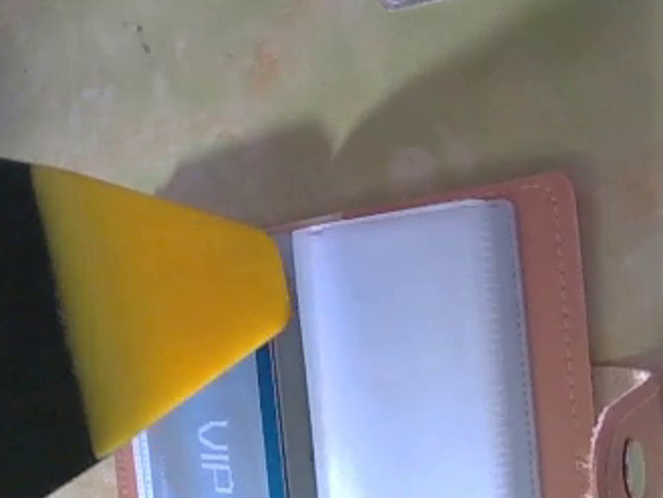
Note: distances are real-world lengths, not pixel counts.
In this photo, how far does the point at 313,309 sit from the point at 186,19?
10.1cm

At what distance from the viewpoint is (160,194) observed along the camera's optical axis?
247mm

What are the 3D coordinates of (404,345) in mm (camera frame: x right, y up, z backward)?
(17, -23, -180)

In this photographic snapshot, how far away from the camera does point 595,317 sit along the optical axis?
0.541ft

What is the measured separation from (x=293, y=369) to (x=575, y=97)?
94mm

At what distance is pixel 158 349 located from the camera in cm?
9.7

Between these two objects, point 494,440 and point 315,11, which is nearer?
point 494,440

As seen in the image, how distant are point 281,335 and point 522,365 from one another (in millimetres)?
68

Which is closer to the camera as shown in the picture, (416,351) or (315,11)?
(416,351)

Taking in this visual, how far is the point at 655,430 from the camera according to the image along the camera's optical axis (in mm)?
153

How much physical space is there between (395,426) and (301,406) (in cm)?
3.0

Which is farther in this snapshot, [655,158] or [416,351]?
[416,351]

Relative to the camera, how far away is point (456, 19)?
7.30 inches

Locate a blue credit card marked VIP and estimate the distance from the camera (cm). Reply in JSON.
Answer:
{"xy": [204, 466], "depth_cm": 22.1}

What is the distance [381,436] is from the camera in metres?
0.18

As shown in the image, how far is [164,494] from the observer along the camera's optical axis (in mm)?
232

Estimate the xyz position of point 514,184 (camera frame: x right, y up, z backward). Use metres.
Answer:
(0.040, 0.014, -0.172)

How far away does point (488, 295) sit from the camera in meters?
0.17
